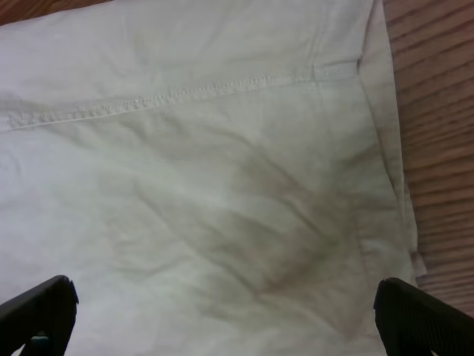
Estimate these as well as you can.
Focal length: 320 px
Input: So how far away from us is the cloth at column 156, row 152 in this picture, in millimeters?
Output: about 260 millimetres
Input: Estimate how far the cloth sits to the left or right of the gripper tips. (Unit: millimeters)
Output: left 57 millimetres
